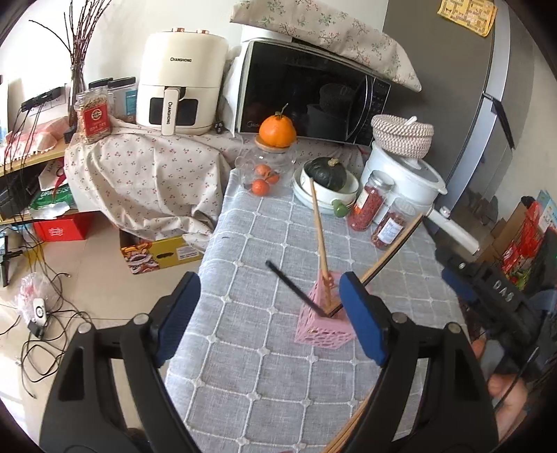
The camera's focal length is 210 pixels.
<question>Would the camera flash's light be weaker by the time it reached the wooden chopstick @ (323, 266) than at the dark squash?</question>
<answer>no</answer>
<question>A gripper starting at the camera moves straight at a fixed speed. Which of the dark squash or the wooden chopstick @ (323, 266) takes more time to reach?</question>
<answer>the dark squash</answer>
